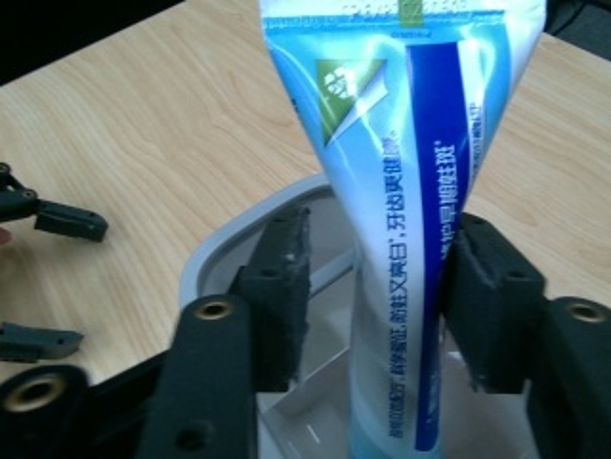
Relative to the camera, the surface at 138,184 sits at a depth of 32.2 cm.
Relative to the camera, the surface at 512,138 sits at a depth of 29.1 cm.
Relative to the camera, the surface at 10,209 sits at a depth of 26.0 cm.
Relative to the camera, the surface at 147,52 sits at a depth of 42.0 cm.
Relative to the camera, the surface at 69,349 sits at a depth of 23.8 cm.
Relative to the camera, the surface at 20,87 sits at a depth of 41.7 cm.
